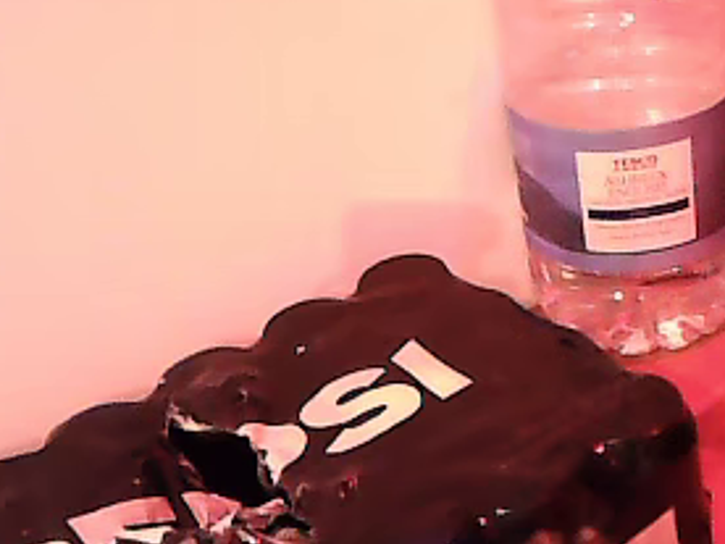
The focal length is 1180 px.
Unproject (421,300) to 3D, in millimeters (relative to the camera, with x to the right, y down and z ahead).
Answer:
(33, 16, 679)

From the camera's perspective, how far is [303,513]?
0.540 metres

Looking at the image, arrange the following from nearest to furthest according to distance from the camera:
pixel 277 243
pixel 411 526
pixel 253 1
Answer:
pixel 411 526, pixel 253 1, pixel 277 243

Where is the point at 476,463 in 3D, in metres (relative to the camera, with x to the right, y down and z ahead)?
(0.052, 0.089, 0.544)

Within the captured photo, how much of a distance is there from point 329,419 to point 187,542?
9.8cm

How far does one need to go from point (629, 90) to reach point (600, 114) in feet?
0.072

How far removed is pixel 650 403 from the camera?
0.554m

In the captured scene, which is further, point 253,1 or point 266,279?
point 266,279

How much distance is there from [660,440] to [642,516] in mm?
37

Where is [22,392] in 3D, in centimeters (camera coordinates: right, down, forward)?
(-17.9, 6.5, 66.5)

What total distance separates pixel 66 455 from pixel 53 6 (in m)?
0.221

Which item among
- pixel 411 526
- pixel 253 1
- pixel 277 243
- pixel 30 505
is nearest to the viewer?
pixel 411 526

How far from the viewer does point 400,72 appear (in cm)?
73.3

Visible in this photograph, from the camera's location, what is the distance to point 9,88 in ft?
2.014

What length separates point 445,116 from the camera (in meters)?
0.763

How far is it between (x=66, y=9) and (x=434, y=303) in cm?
24.1

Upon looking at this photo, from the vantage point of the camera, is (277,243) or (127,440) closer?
(127,440)

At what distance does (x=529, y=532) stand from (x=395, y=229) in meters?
0.296

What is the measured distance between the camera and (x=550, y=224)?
29.93 inches

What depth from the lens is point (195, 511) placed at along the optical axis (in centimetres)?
56.0

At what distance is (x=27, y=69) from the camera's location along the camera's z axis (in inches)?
24.25

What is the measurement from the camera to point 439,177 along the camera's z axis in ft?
2.542
